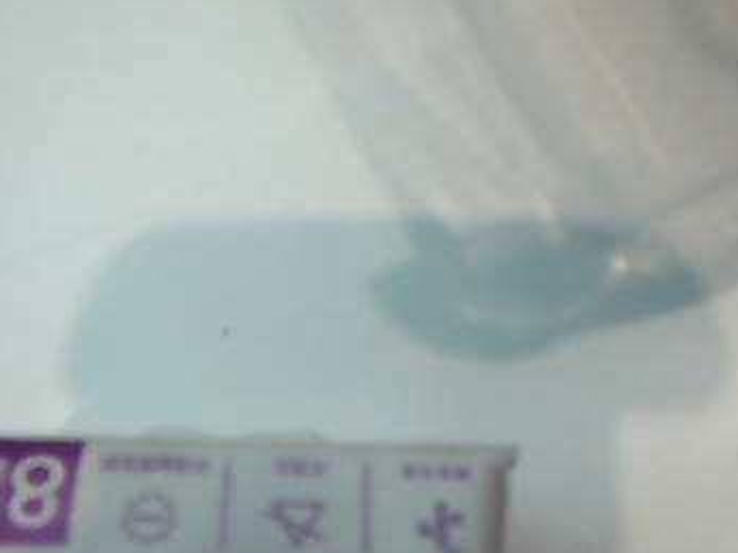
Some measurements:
- How much larger is the depth of the point at (300, 41) than that of the point at (267, 517)? No need to be exact.
- About 2 inches
- How far does the point at (171, 13) lie from the point of view of this shot? No need to be exact.
- About 5 inches
- What's the depth to the point at (74, 132)? No need to be exact.
- About 5 inches
